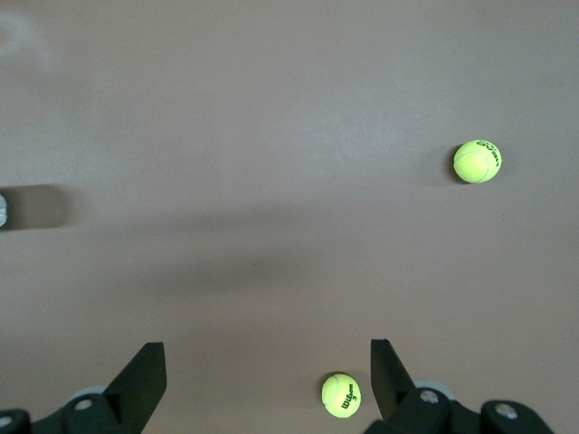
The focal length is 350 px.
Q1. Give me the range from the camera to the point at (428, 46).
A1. Approx. 553mm.

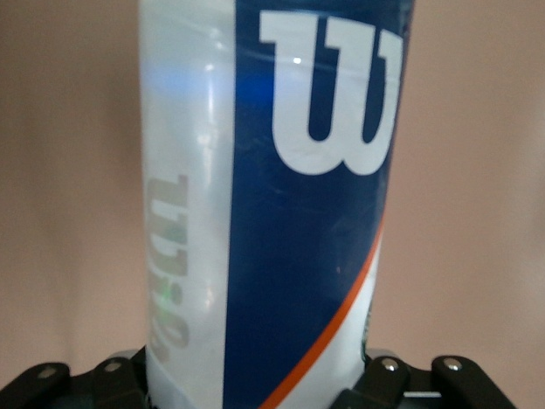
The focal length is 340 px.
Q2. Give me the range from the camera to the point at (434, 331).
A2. Approx. 294mm.

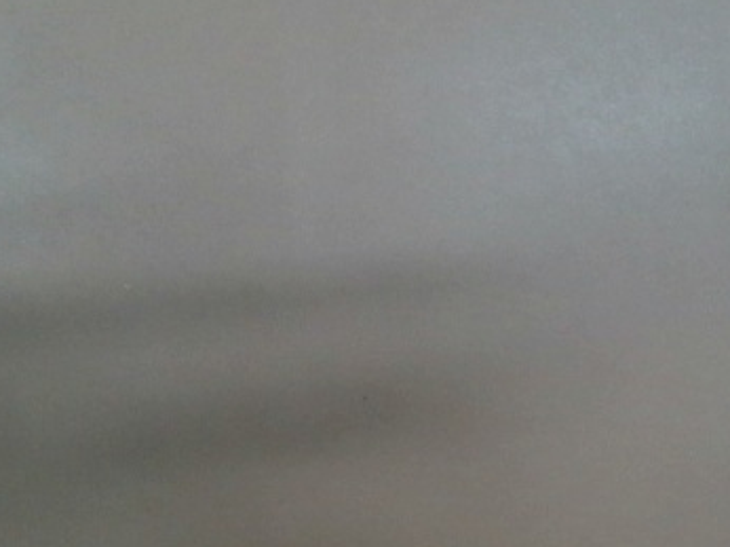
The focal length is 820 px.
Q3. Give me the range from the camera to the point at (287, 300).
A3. Approx. 620mm.

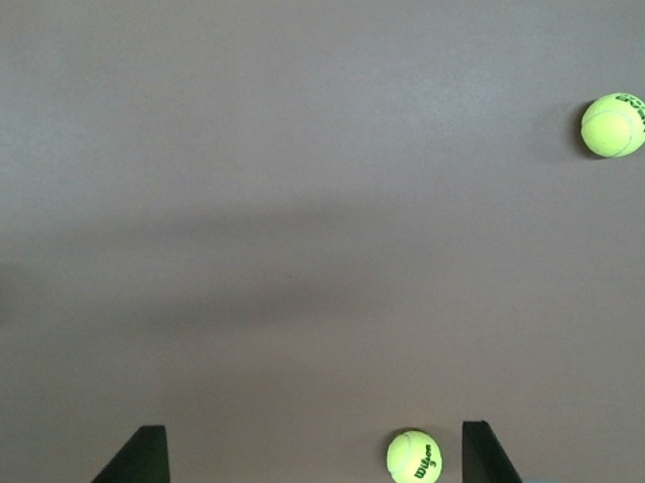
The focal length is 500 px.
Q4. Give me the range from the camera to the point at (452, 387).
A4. Approx. 618mm.

